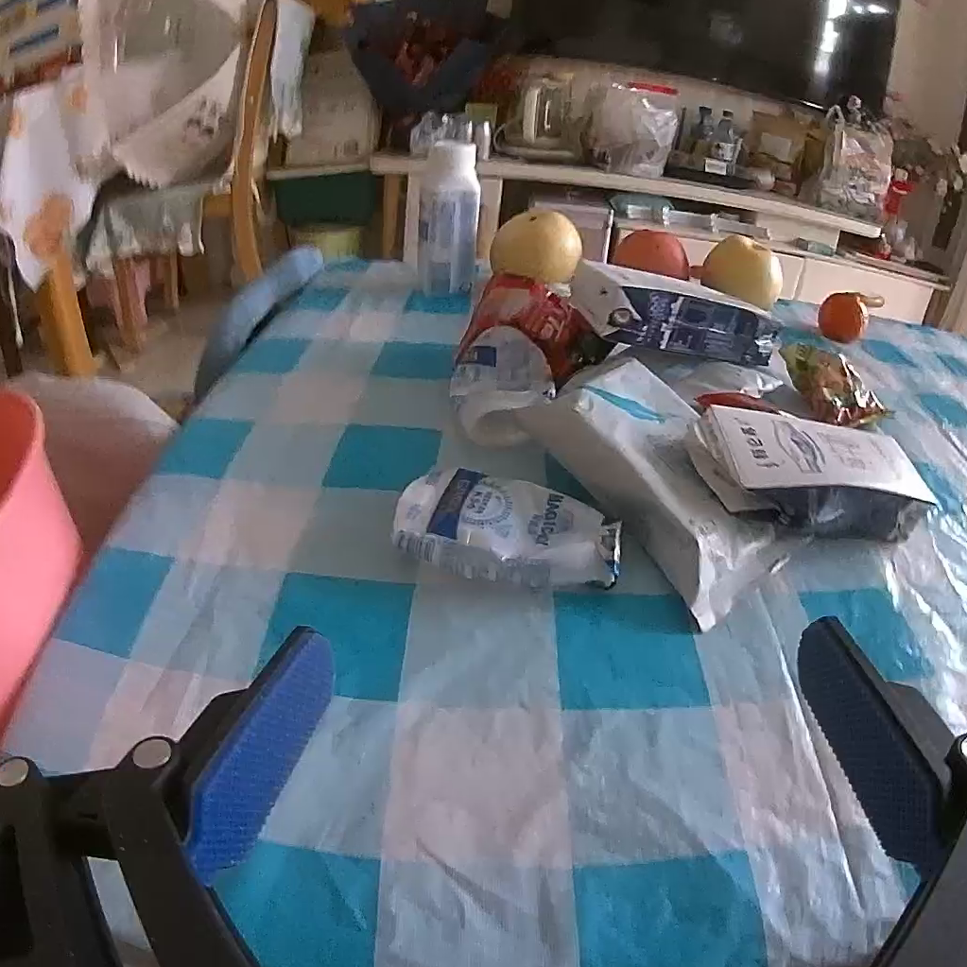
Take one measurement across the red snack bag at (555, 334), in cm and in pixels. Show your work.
True size ≈ 9.6 cm
Opposite edges: (471, 315), (611, 347)
Apparent size = √((611 - 471)² + (347 - 315)²) = 144 px
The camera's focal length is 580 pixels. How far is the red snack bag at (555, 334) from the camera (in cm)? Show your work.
Depth = focal length × true size / apparent size = 580 × 9.6 / 144 = 38.7 cm
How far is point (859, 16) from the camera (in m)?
1.251
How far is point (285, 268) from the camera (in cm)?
48.0
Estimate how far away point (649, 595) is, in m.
0.236
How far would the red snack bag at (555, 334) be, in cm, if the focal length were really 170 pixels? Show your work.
Depth = focal length × true size / apparent size = 170 × 9.6 / 144 = 11.3 cm
